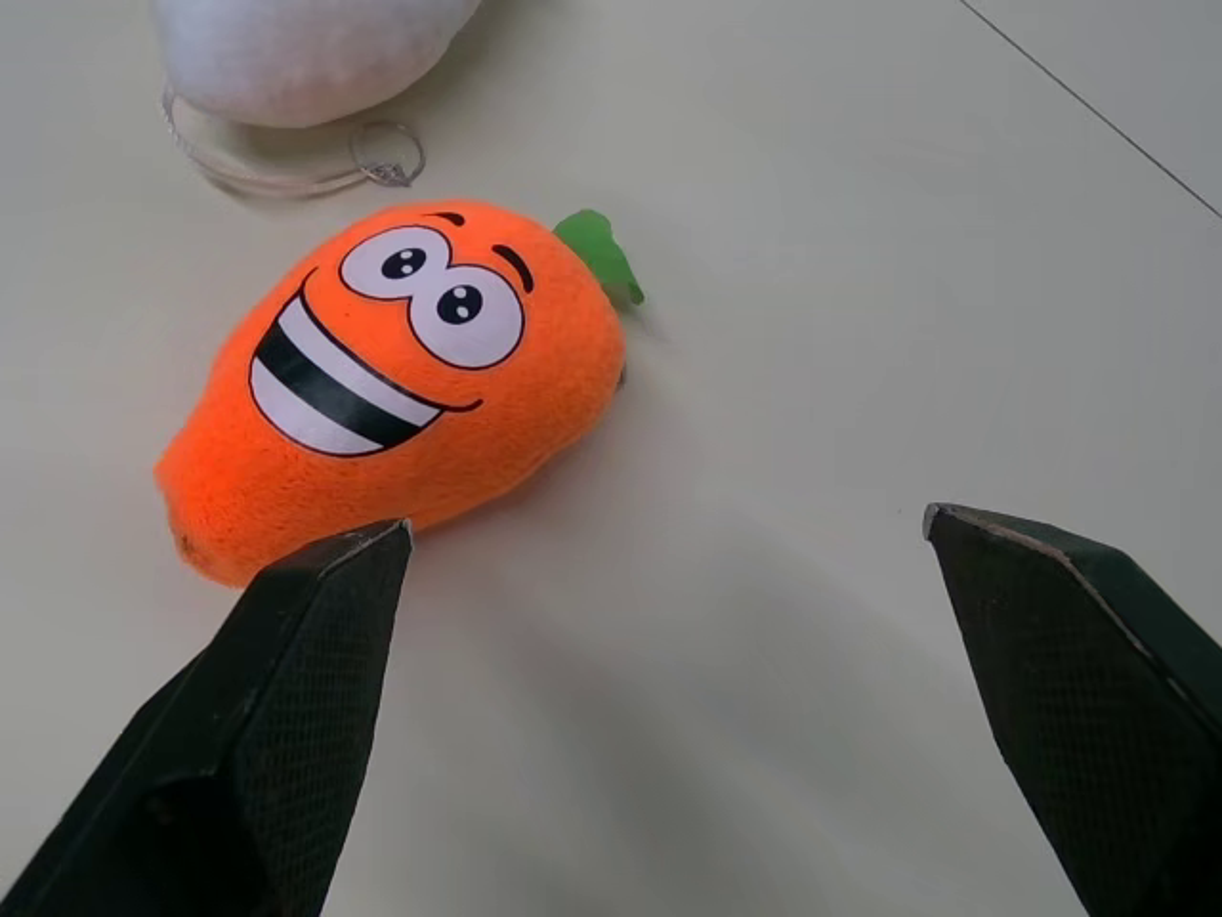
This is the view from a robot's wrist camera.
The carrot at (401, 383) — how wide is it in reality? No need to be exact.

around 6 cm

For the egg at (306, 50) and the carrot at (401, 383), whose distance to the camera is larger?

the egg

